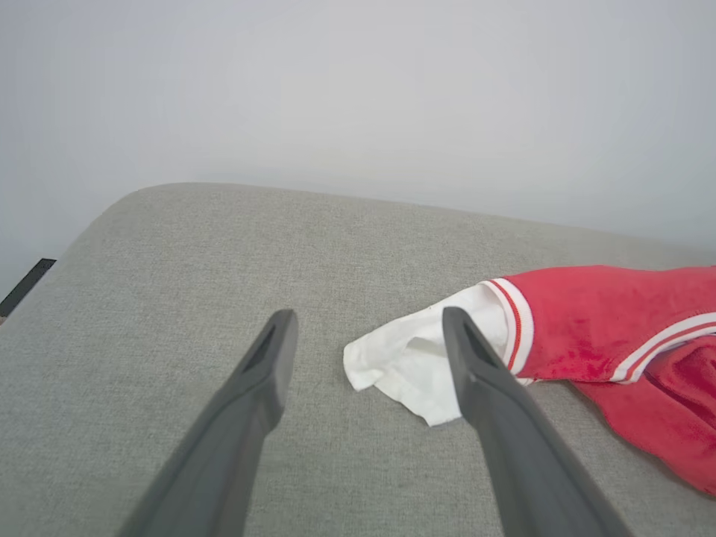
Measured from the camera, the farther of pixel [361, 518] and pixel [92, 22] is pixel [92, 22].
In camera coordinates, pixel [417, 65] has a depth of 46.0 cm.
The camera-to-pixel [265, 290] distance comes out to 31.2 cm.
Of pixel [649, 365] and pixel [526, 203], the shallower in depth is pixel [649, 365].
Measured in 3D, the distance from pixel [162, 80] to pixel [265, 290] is 36.7 cm.
